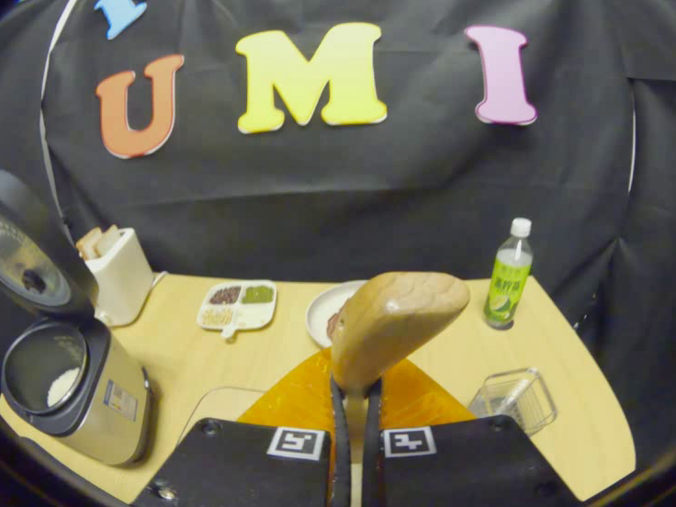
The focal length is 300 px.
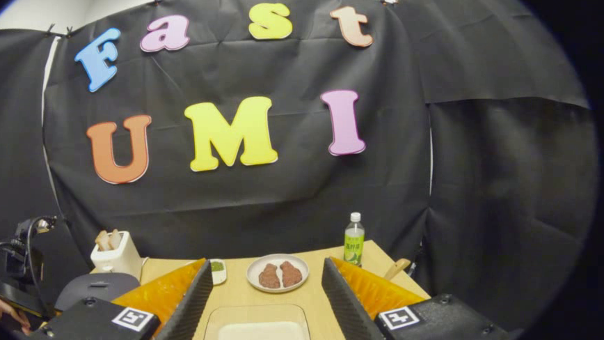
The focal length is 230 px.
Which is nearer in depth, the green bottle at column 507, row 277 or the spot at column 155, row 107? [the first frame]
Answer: The green bottle at column 507, row 277
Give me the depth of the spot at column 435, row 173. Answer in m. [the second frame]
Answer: About 0.992 meters
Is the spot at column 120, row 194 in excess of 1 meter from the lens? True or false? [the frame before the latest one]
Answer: False
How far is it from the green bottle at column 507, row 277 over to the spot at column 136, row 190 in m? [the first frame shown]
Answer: About 0.902 meters
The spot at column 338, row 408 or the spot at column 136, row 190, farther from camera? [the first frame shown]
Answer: The spot at column 136, row 190
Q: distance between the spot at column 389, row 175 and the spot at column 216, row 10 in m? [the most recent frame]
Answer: About 1.180 meters
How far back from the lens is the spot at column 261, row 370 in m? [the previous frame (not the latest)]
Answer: About 0.424 meters
